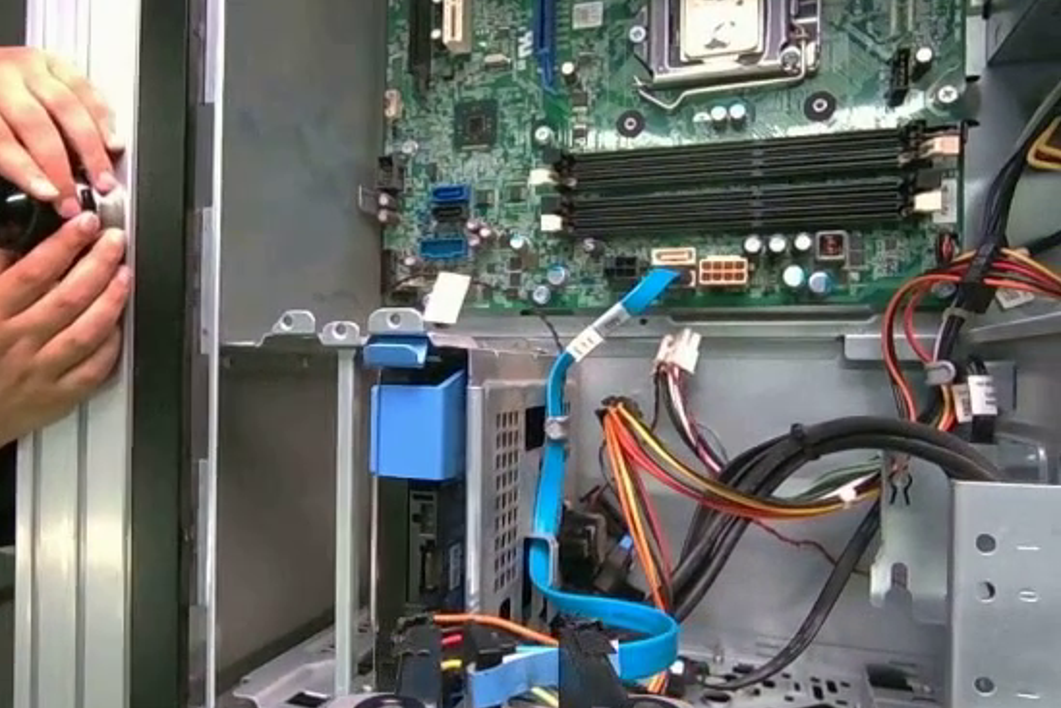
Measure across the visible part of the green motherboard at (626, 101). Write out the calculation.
True size ≈ 24.6 cm
Edge pixels: (385, 101), (965, 101)
Apparent size = 965 − 385 = 580 px
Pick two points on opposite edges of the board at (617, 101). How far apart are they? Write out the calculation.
True size ≈ 24.6 cm
Edge pixels: (385, 101), (965, 101)
Apparent size = 965 − 385 = 580 px
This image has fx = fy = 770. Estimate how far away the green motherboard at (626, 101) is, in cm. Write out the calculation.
Distance = focal length × true size / apparent size = 770 × 24.6 / 580 = 32.7 cm
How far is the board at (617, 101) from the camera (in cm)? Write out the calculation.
Distance = focal length × true size / apparent size = 770 × 24.6 / 580 = 32.7 cm
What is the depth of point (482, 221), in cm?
35.9
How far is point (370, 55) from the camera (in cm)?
37.5
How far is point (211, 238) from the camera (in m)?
0.234
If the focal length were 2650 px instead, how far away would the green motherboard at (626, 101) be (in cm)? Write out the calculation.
Distance = focal length × true size / apparent size = 2650 × 24.6 / 580 = 112.4 cm
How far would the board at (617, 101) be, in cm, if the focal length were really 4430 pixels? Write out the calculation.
Distance = focal length × true size / apparent size = 4430 × 24.6 / 580 = 187.9 cm
